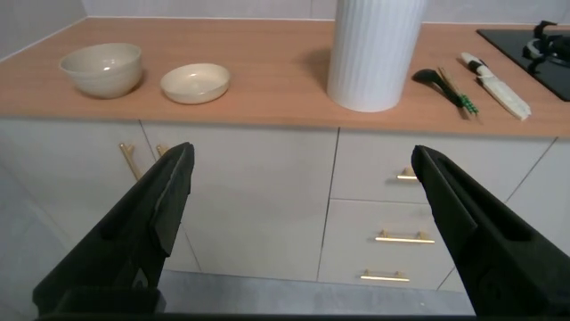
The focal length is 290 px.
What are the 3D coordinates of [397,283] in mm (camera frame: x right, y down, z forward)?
(370, 406, 965)

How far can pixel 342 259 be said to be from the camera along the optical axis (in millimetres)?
855

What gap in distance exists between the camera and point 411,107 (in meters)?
0.541

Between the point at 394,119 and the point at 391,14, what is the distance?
0.171 m

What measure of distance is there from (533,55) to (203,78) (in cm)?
78.9

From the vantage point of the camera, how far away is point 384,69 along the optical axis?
472mm

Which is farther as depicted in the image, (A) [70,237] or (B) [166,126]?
(A) [70,237]

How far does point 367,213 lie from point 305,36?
0.527 metres

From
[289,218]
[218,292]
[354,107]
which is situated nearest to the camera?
[354,107]

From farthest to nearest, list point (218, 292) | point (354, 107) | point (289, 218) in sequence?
point (218, 292)
point (289, 218)
point (354, 107)

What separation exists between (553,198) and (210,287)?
101.7cm

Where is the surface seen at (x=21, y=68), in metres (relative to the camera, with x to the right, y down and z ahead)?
(-0.612, -0.214, 0.666)

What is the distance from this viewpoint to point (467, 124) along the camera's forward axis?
512 mm

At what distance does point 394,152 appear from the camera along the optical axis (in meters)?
0.571

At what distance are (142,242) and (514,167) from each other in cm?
70.4

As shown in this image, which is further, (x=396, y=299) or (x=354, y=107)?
(x=396, y=299)

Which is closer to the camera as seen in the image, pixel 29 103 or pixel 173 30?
pixel 29 103

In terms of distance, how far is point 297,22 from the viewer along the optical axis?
0.919 m

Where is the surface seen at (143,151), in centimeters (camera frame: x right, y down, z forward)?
(-29.8, -2.0, 60.9)

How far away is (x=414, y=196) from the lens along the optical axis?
65.6cm

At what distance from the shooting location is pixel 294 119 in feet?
1.667

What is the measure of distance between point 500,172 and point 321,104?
396 mm

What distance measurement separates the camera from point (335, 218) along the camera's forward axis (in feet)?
2.363
